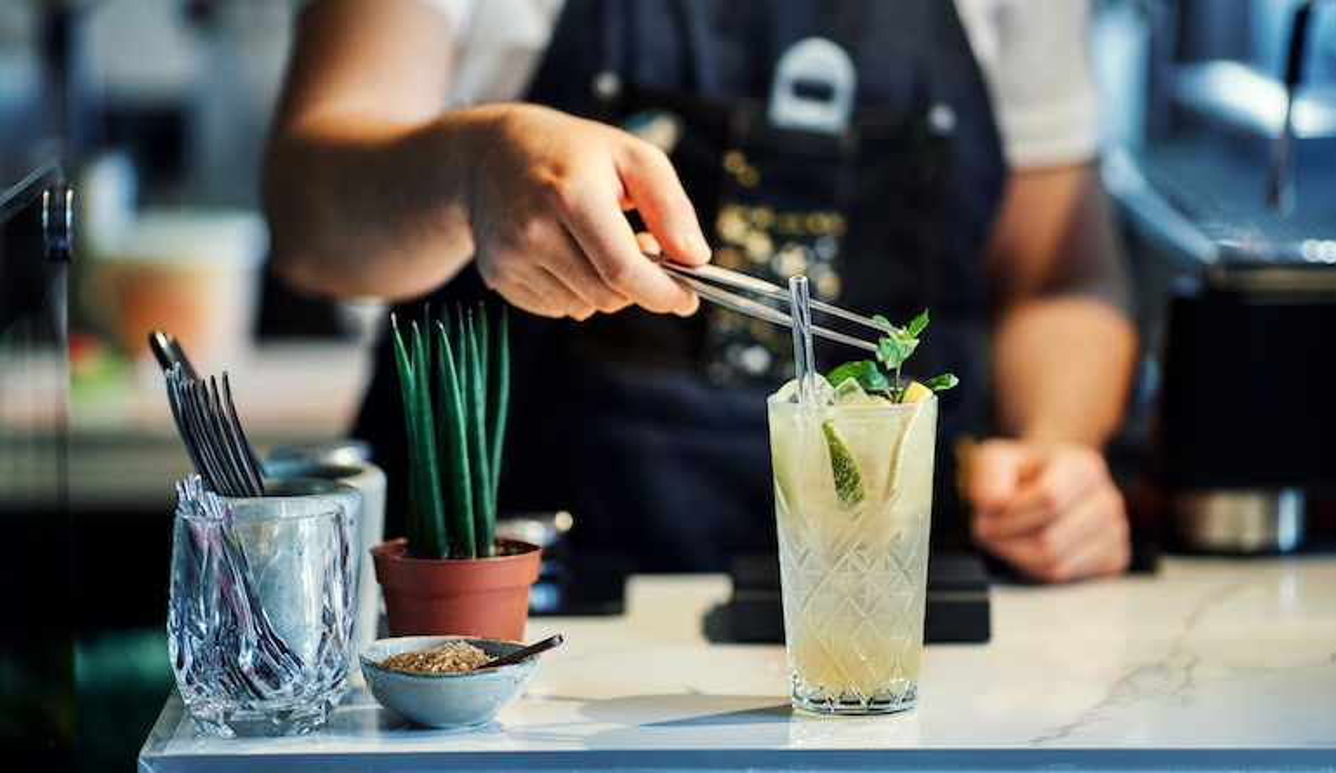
**Measure the metal tongs located at (x=735, y=280) to the spot at pixel (x=824, y=466), straight line. In metres, please.**
0.094 m

**What's the distance from my viewpoint to the small ceramic bowl located at (x=445, y=688) in metres?**
0.917 m

**What's the camera depth reading for the spot at pixel (x=824, y=466) in metres?**
0.938 m

**What is the distance between the camera and the cocktail glass located at (x=852, y=548) in metres?**
0.948 m

**Measure the straight-line distance from the cocktail glass located at (x=852, y=548) to the small ceramic bowl located at (x=445, y=688). In metres, please.**
0.196 m

**Depth estimate for the metal tongs located at (x=735, y=280), please. In metres, please.**
0.944 m

**How far does the camera sit from the spot at pixel (x=678, y=263) in metres?**
0.982 m

